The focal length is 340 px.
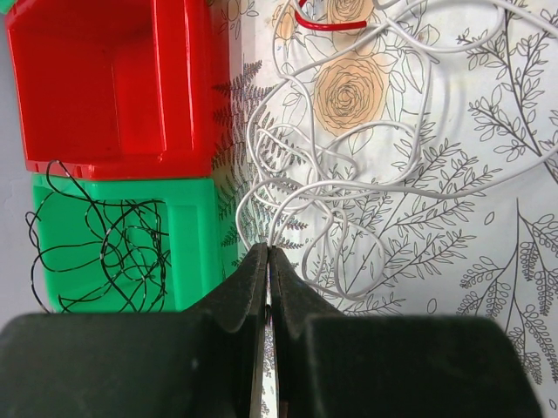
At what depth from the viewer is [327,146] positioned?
17.8 centimetres

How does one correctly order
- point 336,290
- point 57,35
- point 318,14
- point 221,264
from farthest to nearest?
1. point 57,35
2. point 221,264
3. point 336,290
4. point 318,14

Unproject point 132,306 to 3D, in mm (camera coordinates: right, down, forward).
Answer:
(-110, 75, 267)

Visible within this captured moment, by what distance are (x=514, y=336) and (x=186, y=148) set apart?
182mm

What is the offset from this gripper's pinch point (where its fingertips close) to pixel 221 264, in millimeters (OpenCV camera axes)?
(-32, 16, 76)

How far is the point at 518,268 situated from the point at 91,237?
320 mm

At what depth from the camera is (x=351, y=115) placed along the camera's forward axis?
166 mm

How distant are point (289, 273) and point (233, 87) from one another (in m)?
0.15

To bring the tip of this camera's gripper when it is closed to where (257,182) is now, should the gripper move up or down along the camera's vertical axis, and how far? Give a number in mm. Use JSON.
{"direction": "up", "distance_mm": 37}

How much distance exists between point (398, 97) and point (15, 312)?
0.70 meters

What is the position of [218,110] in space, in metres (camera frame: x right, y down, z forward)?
(-0.036, -0.069, 0.230)

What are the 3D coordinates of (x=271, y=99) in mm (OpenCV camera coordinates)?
(0, -65, 198)

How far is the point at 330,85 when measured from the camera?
0.17 meters

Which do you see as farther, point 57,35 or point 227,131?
point 57,35

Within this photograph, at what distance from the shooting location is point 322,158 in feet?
0.60

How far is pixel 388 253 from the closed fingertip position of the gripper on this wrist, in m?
0.06

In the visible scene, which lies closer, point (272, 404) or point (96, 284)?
point (272, 404)

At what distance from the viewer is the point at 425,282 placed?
15.5 cm

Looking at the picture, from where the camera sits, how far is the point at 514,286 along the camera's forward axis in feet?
0.43

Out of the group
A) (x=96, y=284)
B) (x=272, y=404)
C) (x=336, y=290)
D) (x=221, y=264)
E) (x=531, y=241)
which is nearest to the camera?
(x=272, y=404)

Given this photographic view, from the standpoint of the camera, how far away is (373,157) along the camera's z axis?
16.2cm

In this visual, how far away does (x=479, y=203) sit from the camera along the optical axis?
135mm

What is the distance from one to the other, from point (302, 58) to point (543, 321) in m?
0.16

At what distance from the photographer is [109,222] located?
0.32 meters

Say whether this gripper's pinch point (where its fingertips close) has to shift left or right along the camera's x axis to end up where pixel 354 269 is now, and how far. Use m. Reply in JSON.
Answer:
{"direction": "right", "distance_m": 0.044}
